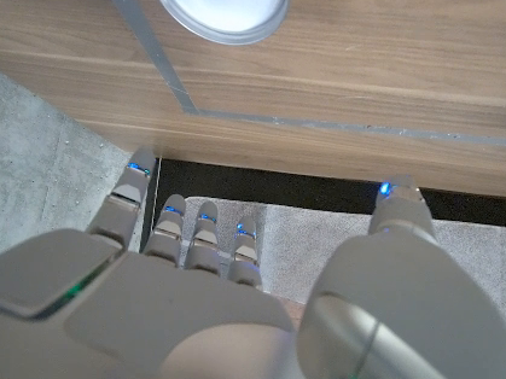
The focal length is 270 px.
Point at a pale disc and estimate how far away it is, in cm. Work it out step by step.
Pixel: (222, 4)
Opposite edges: (169, 13), (285, 13)
Span in the image = 285 - 169 = 116 px
Physical span ≈ 7.9 cm
Distance = focal length × physical span / span in the image = 270 × 7.9 / 116 = 18.4 cm
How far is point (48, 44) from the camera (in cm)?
25.4
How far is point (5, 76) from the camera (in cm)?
32.6
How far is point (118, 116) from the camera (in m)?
0.40
